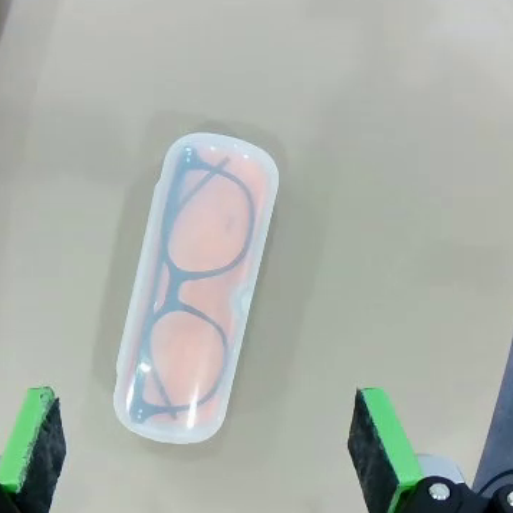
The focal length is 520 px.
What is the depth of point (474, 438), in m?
0.32
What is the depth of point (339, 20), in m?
0.29
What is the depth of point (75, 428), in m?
0.28
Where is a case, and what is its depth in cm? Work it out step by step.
Pixel: (194, 285)
Edge pixels: (160, 441), (227, 137)
Apparent size = √((227 − 160)² + (441 − 137)²) = 311 px
Real size ≈ 17.3 cm
Distance = focal length × real size / apparent size = 520 × 17.3 / 311 = 28.9 cm
